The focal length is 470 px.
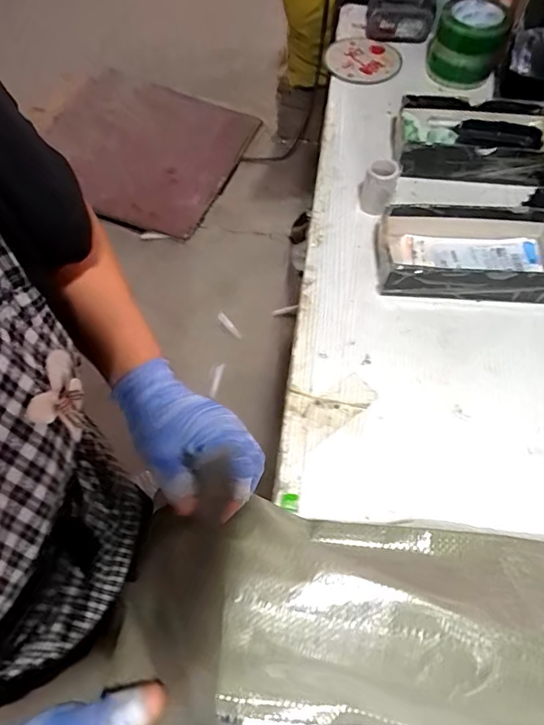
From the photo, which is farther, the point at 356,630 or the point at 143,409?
the point at 143,409

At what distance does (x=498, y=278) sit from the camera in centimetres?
54.7

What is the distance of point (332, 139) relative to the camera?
73.9 cm

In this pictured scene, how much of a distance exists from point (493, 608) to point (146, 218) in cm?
168.4

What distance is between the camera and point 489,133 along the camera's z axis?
674 millimetres

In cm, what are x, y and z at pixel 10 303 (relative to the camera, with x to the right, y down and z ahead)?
(-13.7, -3.1, 24.7)

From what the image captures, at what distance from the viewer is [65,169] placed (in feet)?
1.168

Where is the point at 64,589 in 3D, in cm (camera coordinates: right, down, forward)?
(-20.9, 22.8, 46.3)

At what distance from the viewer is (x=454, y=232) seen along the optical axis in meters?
0.626

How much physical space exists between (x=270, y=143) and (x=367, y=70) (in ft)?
4.001

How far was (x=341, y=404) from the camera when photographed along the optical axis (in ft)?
1.703

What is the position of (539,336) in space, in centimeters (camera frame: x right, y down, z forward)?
(31.7, -3.0, 56.1)

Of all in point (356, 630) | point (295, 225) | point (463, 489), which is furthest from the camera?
point (295, 225)

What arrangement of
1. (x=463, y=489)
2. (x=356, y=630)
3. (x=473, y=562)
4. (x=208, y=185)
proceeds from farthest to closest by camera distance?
(x=208, y=185) > (x=463, y=489) > (x=473, y=562) > (x=356, y=630)

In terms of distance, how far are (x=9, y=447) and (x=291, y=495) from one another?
0.285 metres

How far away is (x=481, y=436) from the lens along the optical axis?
1.657 feet

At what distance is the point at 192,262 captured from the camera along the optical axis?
64.71 inches

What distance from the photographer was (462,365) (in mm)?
547

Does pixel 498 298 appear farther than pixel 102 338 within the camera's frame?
Yes

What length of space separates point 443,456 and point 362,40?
805 millimetres

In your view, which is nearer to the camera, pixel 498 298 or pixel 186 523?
pixel 186 523

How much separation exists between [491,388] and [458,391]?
0.127 ft

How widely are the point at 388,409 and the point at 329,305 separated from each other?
0.496ft
